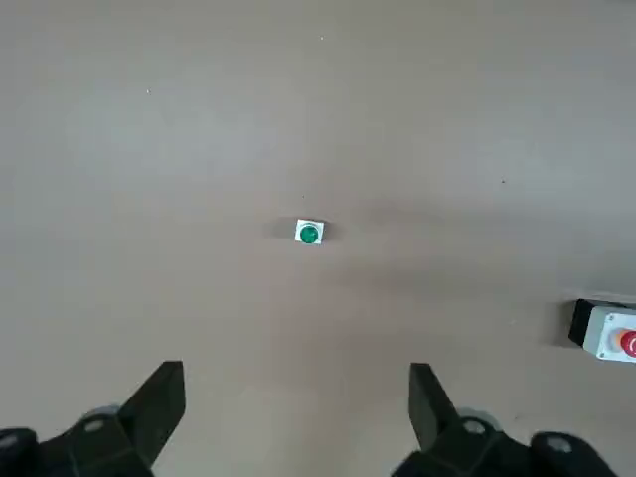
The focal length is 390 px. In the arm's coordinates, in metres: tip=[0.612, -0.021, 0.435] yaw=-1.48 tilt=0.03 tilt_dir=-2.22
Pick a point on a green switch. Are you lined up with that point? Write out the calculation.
Green switch: at (309, 232)
Going straight down, the gripper lands at: (311, 242)
Offset right in the image ≈ -0.002 m
Offset up in the image ≈ 0.013 m
Image right, in the arm's axes = (cos(yaw), sin(yaw)) = (cos(-1.48), sin(-1.48)) = (0.091, -0.996)
Image up, in the arm's axes = (-sin(yaw), cos(yaw)) = (0.996, 0.091)
Move = offset right * image right + offset up * image up = -0.002 * (0.091, -0.996) + 0.013 * (0.996, 0.091) = (0.013, 0.003) m
Target = tip + move = (0.612, -0.021) + (0.013, 0.003) = (0.625, -0.018) m
Distance to move = sqrt(0.013^2 + 0.003^2) = 0.013 m
Lined up (within 0.02 m)? 0.013 < 0.02, so yes
